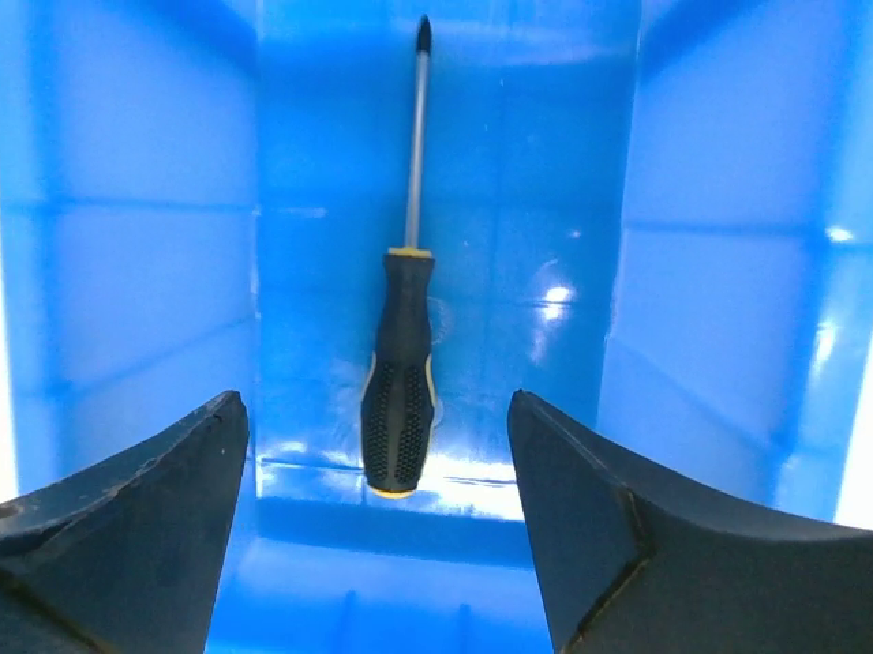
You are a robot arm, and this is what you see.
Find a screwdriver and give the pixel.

(405, 354)

